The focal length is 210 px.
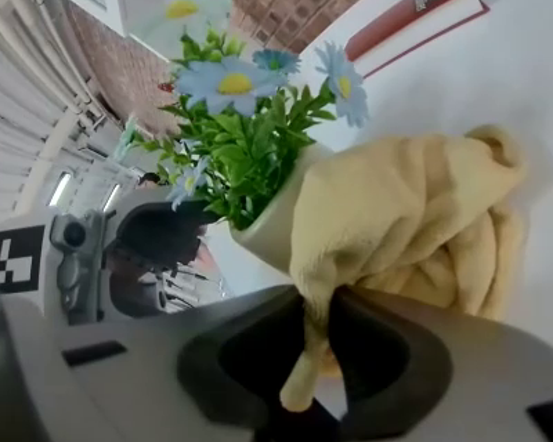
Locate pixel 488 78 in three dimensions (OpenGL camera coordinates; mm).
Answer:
(169, 110, -89)

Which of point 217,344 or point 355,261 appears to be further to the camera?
point 355,261

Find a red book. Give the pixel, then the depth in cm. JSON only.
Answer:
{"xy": [420, 20], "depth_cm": 14.1}

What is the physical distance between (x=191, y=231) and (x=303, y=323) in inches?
5.15

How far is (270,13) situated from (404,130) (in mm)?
655

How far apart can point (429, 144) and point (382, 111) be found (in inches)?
5.66

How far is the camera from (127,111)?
7.639ft

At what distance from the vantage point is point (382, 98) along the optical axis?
8.13 inches

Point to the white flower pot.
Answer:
(263, 235)

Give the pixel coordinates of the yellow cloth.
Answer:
(420,217)

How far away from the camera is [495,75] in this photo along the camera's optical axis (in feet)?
0.274

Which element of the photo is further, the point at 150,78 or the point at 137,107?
the point at 137,107

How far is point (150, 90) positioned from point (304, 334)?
2018 mm

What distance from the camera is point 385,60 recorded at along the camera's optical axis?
218 mm

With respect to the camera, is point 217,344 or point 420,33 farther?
point 420,33

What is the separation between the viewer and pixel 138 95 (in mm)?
1645

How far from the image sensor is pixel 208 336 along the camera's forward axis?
6.3 centimetres

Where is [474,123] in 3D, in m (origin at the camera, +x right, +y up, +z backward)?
(0.143, 0.066, -0.099)

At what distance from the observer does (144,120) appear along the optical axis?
2.358 m

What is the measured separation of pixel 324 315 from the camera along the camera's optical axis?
10.3 centimetres
